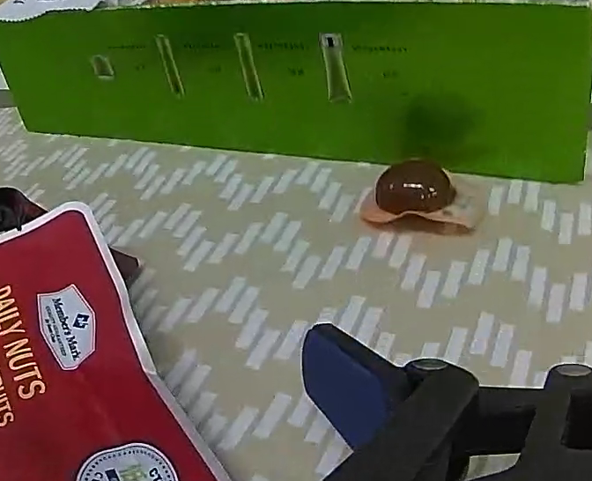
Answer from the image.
Now find how far the spot at pixel (522,277) is from the spot at pixel (101,19).
a. 359 mm
b. 197 mm
c. 655 mm
Answer:
b
Any idea how far the spot at pixel (317,155) is from the spot at pixel (452,207)?
a. 111 mm
b. 69 mm
c. 42 mm
d. 179 mm
Answer:
b
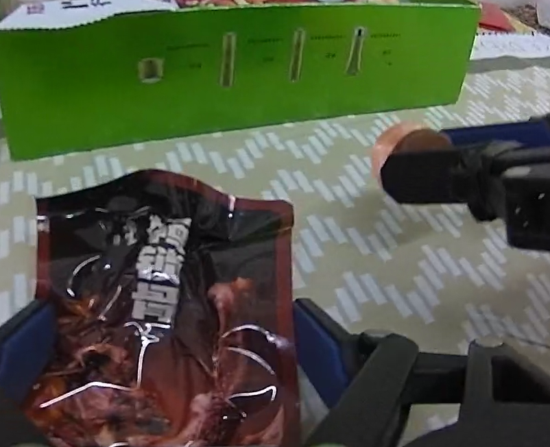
Now find how far the spot at pixel (319,286) is from the spot at pixel (88,403).
a. 98 mm
b. 152 mm
Answer:
a
Any idea how far the spot at pixel (120,380) is from the spot at pixel (356,241)?
a. 249 mm
b. 119 mm
Answer:
b
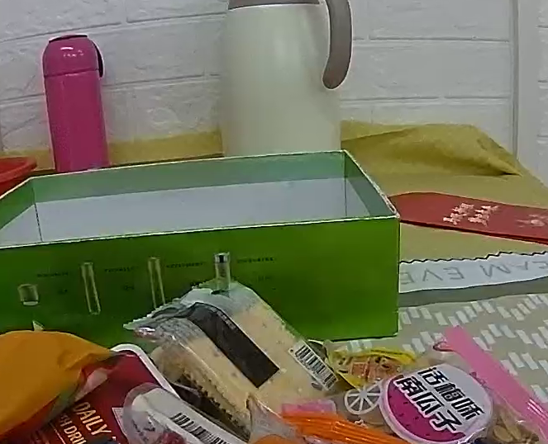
Now find how far the spot at pixel (156,286) is from the spot at pixel (226,397).
a. 64 mm
b. 40 mm
c. 103 mm
Answer:
c
Any idea how far the spot at pixel (338,443) is from the spot at pixel (383,167)?
a. 413 mm
b. 836 mm
c. 587 mm
d. 290 mm
Answer:
c
